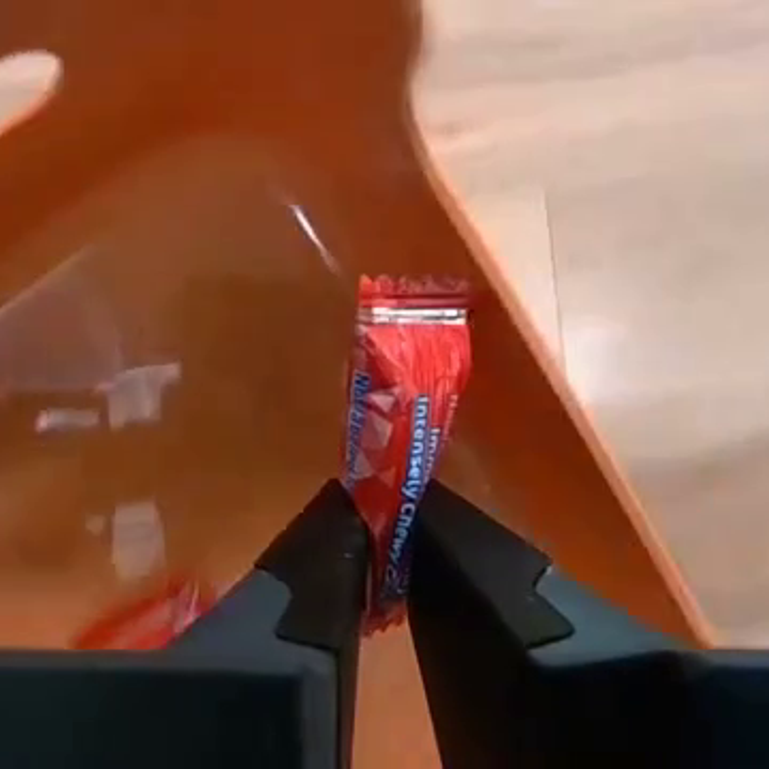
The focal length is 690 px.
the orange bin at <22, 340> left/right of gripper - Left.
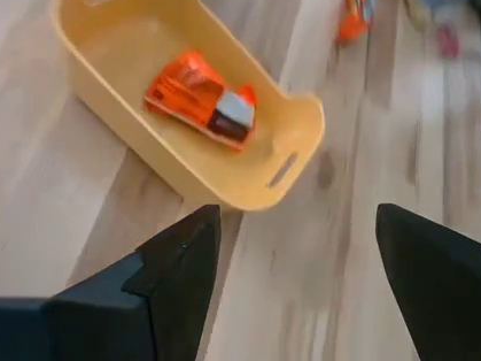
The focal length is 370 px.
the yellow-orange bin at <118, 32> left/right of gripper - Left.
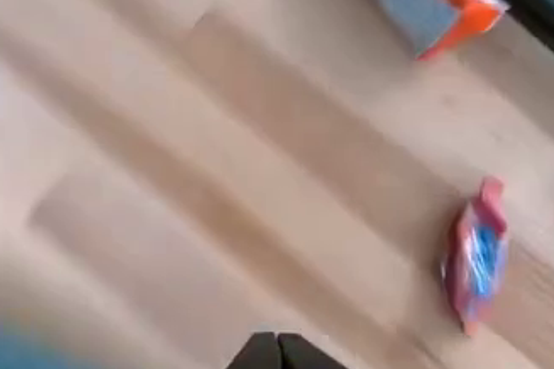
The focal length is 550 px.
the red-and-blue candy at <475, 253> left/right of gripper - Right.
